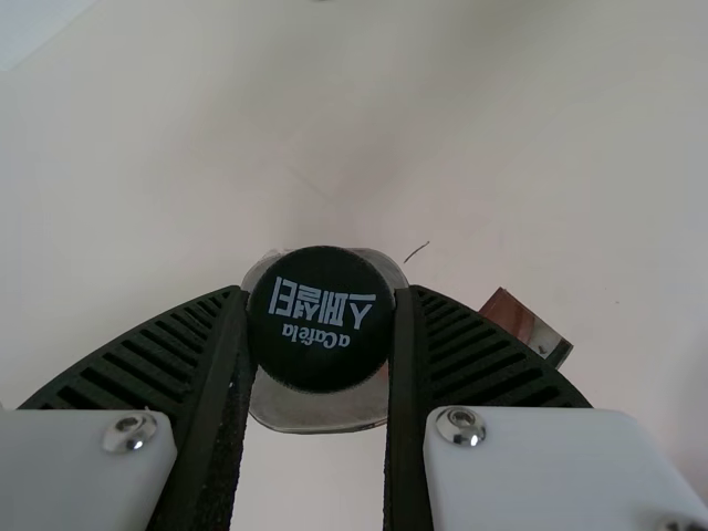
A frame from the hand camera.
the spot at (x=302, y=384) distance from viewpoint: 10.9 cm
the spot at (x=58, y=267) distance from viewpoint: 28.1 cm
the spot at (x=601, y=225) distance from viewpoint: 29.5 cm
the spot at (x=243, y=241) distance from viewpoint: 28.7 cm
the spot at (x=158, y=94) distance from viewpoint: 31.4 cm
